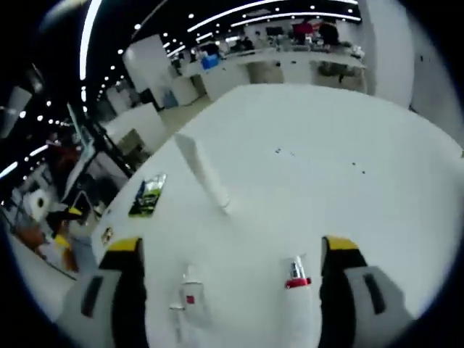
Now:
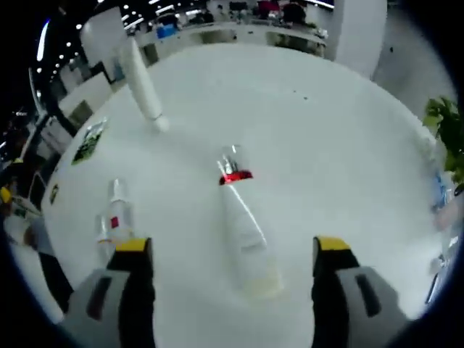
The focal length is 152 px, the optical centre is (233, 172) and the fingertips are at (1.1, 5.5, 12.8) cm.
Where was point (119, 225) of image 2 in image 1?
[196, 303]
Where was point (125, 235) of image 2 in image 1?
[201, 310]
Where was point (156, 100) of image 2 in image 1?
[222, 191]
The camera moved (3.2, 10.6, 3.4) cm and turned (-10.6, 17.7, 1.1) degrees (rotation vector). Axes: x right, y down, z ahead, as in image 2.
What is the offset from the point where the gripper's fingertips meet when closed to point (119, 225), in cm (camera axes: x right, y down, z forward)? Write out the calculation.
In image 1: (196, 303)
Lens distortion: too large to triangulate
Depth ~ 13.7 cm
Right of the camera ~ -13.6 cm
Down from the camera ~ 6.5 cm
Offset = (right, down, depth) - fingertips = (-13.6, 6.5, 13.7) - (1.1, 5.5, 12.8) = (-14.7, 1.0, 0.9) cm
Would closing now pinch that exact spot? no
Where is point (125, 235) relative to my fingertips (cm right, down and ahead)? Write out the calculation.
In image 1: (201, 310)
Lens distortion: too large to triangulate
Depth ~ 13.5 cm
Right of the camera ~ -12.7 cm
Down from the camera ~ 7.5 cm
Offset = (right, down, depth) - fingertips = (-12.7, 7.5, 13.5) - (1.1, 5.5, 12.8) = (-13.8, 2.0, 0.7) cm
Would closing now pinch that exact spot? no
